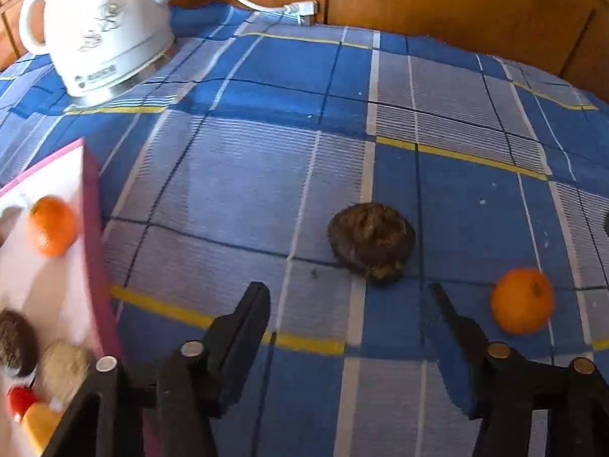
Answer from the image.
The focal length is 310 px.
If my eyes are on the loose orange at <523, 301> and I'm where the camera is, should I glance right or left to spot the dark brown fruit at <372, 241>?

Left.

To set a block down between the loose orange at <523, 301> and the dark brown fruit at <372, 241> in the image, which side of the dark brown fruit at <372, 241> should it go on, right or left?

Right.

If a printed copy of the photo were rotated by 180 degrees twice, where would the pink-rimmed tray at <95, 208> be, left or right?

Left.

